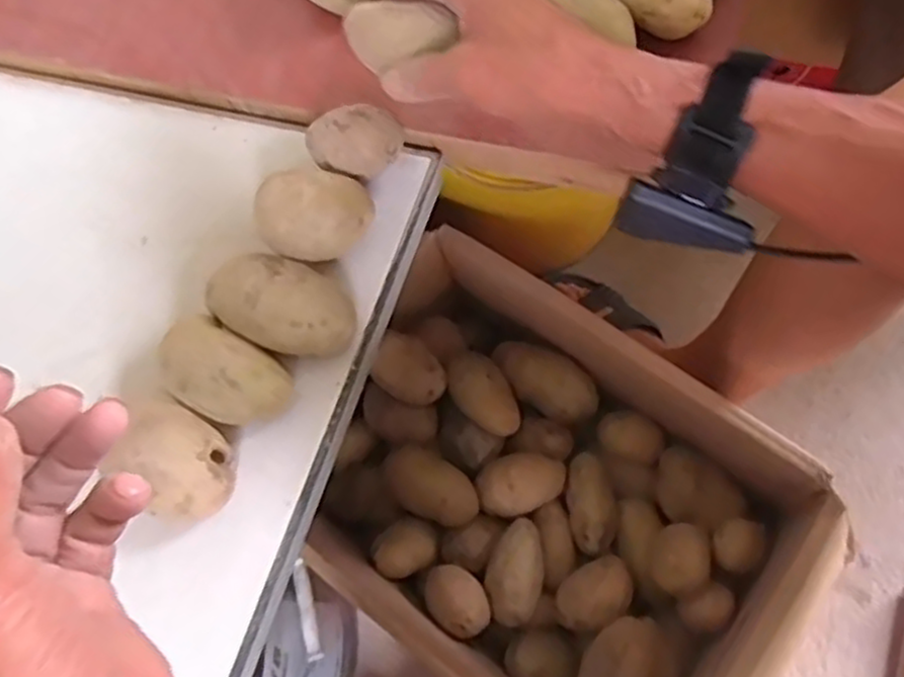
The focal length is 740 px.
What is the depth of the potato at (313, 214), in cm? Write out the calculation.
Edge pixels: (253, 211), (374, 211)
Actual size ≈ 7.7 cm
Size in pixels = 374 - 253 = 121 px
Depth = focal length * actual size / size in pixels = 740 * 7.7 / 121 = 47.1 cm
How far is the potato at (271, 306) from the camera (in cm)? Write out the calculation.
Edge pixels: (206, 288), (356, 323)
Actual size ≈ 9.5 cm
Size in pixels = sqrt((356 - 206)^2 + (323 - 288)^2) = 154 px
Depth = focal length * actual size / size in pixels = 740 * 9.5 / 154 = 45.6 cm
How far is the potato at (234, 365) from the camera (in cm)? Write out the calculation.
Edge pixels: (163, 338), (284, 412)
Actual size ≈ 8.4 cm
Size in pixels = sqrt((284 - 163)^2 + (412 - 338)^2) = 142 px
Depth = focal length * actual size / size in pixels = 740 * 8.4 / 142 = 43.8 cm
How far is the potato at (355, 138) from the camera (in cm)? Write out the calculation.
Edge pixels: (305, 143), (404, 143)
Actual size ≈ 6.6 cm
Size in pixels = 404 - 305 = 99 px
Depth = focal length * actual size / size in pixels = 740 * 6.6 / 99 = 49.3 cm
